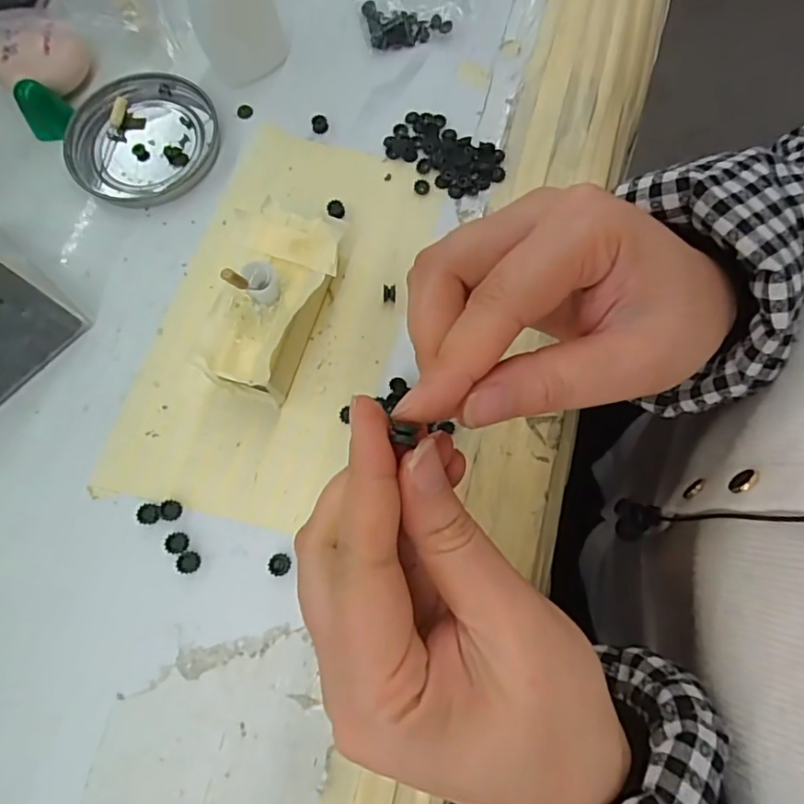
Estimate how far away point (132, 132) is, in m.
0.300
